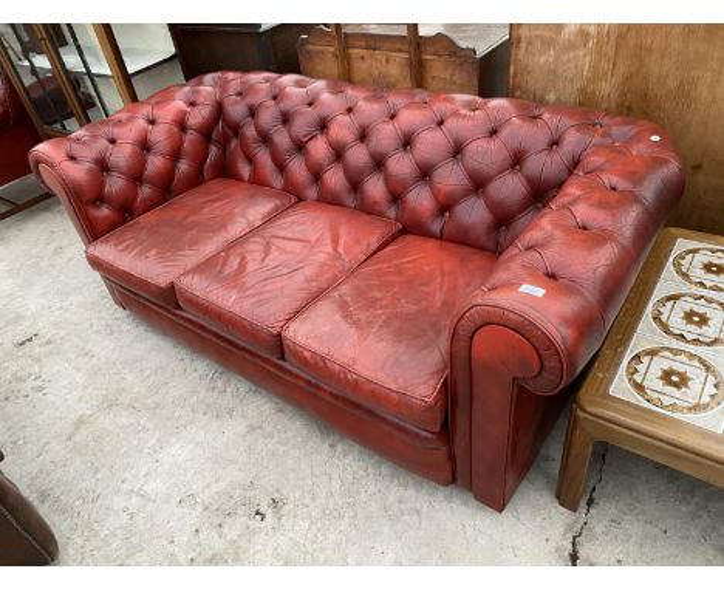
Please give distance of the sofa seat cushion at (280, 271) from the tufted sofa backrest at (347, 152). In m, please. 0.45
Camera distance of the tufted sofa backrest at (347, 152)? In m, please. 2.28
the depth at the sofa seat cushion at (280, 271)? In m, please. 2.10
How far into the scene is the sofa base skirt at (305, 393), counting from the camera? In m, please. 2.00
